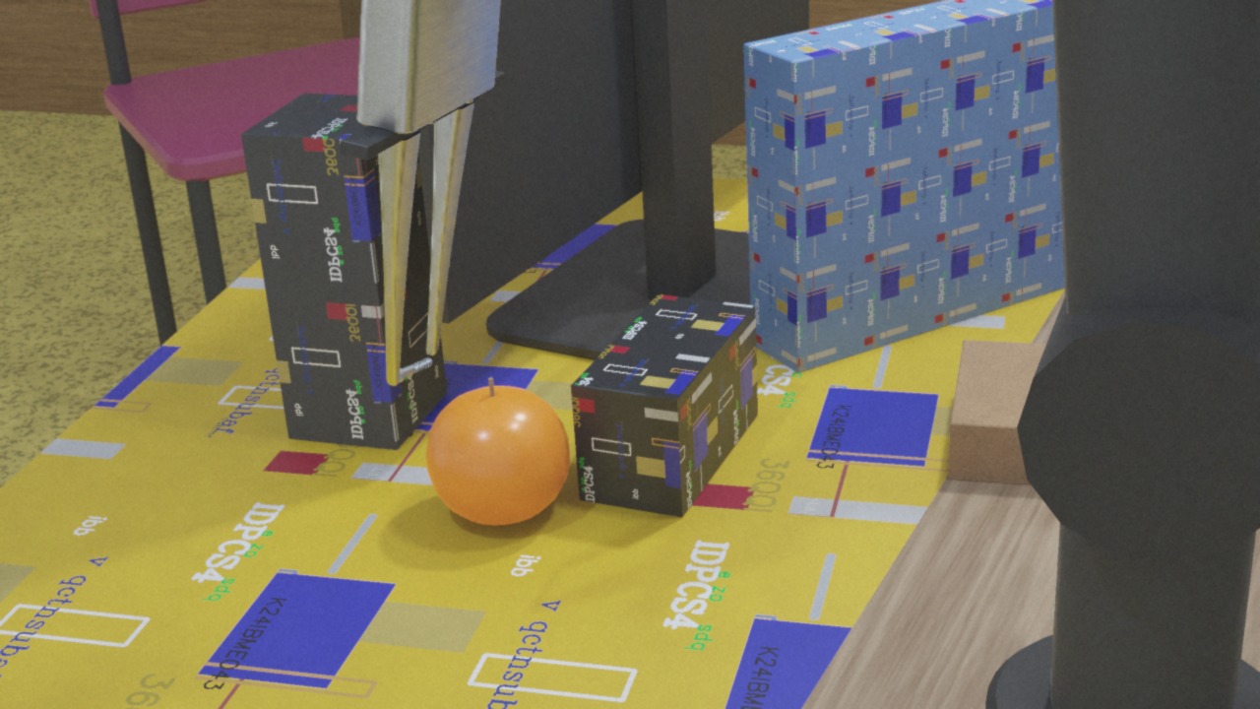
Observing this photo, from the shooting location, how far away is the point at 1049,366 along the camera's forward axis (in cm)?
61.2

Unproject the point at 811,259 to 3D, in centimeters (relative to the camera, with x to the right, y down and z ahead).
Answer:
(11.2, -5.8, 106.5)

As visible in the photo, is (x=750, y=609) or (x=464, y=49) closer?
(x=464, y=49)

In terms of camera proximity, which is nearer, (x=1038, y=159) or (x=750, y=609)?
(x=750, y=609)

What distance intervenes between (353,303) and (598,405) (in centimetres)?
16.4

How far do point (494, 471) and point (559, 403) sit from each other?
17.5 cm

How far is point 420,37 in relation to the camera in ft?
2.218

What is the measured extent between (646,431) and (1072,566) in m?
0.302

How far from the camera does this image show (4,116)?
3.882m

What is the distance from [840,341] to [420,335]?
26.5 cm

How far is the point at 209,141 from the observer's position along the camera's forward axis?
2128 millimetres

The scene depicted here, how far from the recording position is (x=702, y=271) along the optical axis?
119.7 cm

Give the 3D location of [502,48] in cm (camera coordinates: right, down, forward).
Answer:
(-7.2, -17.3, 98.0)

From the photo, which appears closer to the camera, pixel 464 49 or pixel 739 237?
pixel 464 49

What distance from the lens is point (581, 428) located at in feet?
3.092

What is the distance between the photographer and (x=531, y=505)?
0.920 metres

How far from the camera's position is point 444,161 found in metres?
0.753
